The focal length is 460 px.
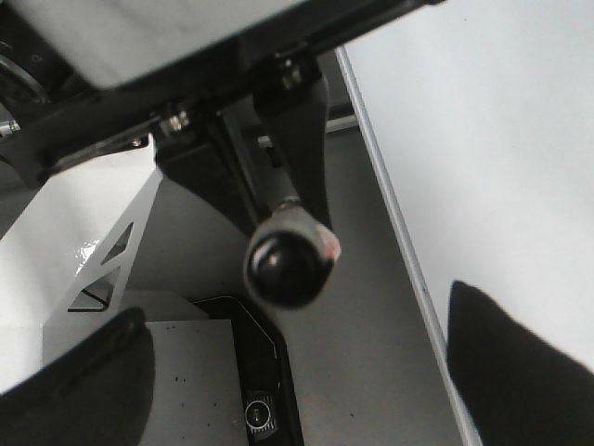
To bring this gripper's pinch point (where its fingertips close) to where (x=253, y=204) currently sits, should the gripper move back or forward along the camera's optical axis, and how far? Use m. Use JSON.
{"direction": "forward", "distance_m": 0.065}

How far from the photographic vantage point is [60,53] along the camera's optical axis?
3.83 inches

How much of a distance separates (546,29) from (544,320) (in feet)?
0.741

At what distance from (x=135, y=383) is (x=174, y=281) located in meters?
1.127

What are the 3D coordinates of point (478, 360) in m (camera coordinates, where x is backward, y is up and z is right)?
(-0.099, -0.032, 0.040)

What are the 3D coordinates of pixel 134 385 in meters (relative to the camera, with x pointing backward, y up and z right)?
(-0.102, -0.038, -0.035)

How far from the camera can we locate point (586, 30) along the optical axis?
33.5 cm

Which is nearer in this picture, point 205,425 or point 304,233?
point 304,233

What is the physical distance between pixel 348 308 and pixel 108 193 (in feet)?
2.557

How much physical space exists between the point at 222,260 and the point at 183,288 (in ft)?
0.395

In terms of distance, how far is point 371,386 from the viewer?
1056mm

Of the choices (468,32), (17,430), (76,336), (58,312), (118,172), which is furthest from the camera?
(76,336)

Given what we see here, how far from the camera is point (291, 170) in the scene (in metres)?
0.179

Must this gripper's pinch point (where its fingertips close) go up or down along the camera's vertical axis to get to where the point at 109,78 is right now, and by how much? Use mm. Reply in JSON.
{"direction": "up", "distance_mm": 61}

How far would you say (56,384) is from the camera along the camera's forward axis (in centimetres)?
7.8

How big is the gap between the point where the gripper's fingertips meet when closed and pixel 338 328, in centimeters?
102.7

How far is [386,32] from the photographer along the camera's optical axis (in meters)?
0.518

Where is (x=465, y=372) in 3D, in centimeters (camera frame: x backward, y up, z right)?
(-10.6, -3.7, 3.9)

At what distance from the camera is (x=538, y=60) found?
0.366 m

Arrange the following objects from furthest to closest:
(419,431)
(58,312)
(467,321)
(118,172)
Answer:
1. (419,431)
2. (58,312)
3. (118,172)
4. (467,321)

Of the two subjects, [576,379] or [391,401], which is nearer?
[576,379]

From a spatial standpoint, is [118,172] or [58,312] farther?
[58,312]

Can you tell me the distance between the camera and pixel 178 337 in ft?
2.315

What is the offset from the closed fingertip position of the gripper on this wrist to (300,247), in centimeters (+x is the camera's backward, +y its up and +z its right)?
(-0.3, 2.3, -0.1)

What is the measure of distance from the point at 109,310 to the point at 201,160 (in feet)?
1.522

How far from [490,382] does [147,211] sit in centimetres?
43.2

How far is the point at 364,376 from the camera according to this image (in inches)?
41.92
